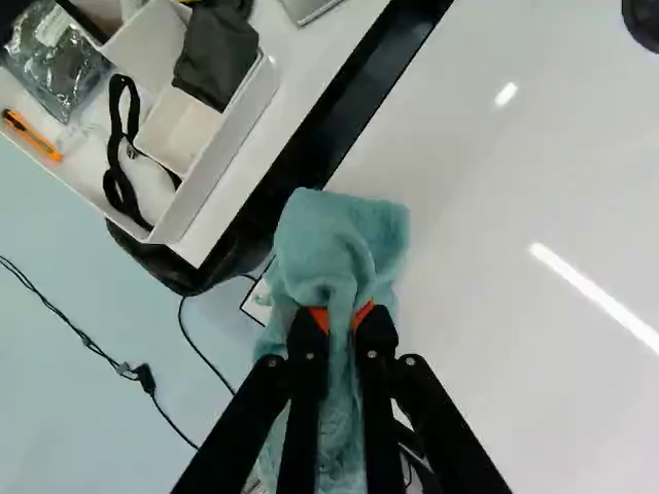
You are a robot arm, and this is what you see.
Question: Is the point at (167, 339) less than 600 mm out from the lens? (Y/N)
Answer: N

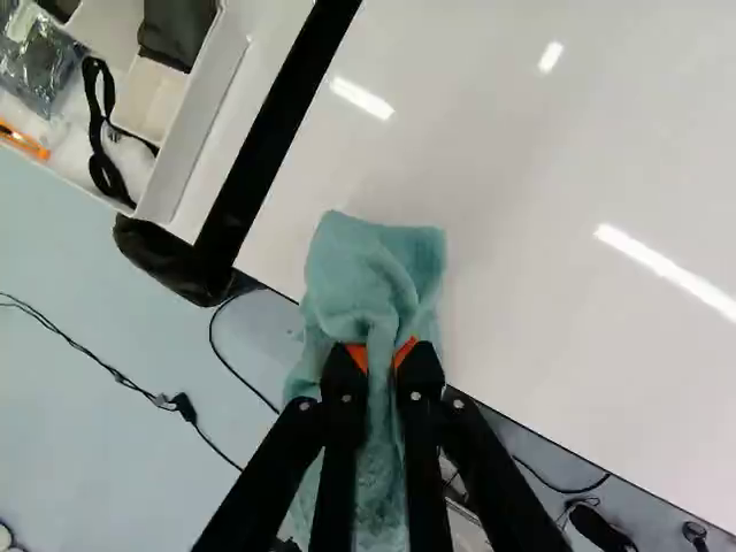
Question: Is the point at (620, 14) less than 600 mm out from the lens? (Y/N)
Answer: Y

